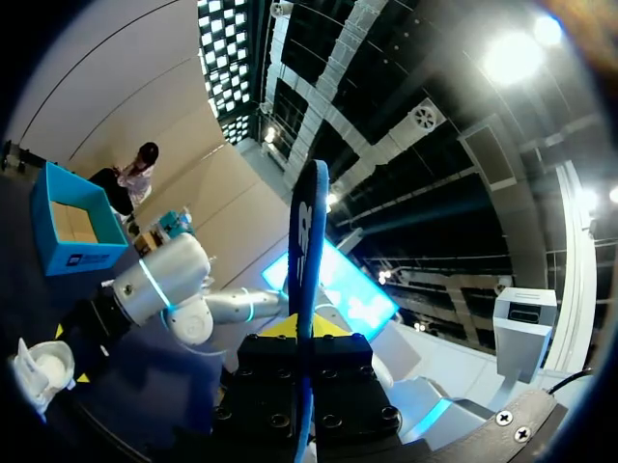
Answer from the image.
Q1. What distance separates the surface at <286, 236> from the camera? In feet, please. Answer in JSON.
A1. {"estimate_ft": 7.4}

Q2. What distance separates the surface at <239, 276> from the camera? In feet, please. Answer in JSON.
A2. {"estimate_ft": 6.8}

Q3. Tell me by how much the surface at <203, 382> is farther from the camera than the surface at <144, 289>. In feet, please. Answer in JSON.
A3. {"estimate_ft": 1.1}

Q4. The surface at <223, 160> is how far from the camera? In feet, please. Answer in JSON.
A4. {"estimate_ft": 8.0}

Q5. camera to the surface at <164, 202> distance pls
In feet, please. Answer in JSON.
A5. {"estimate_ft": 7.1}

Q6. what is distance of the surface at <206, 131> to the camera
In feet, please. Answer in JSON.
A6. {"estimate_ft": 7.1}

Q7. How far apart, point to point, are the surface at <286, 236> and the surface at <203, 382>? In feet, please. Answer in JSON.
A7. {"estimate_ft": 5.9}

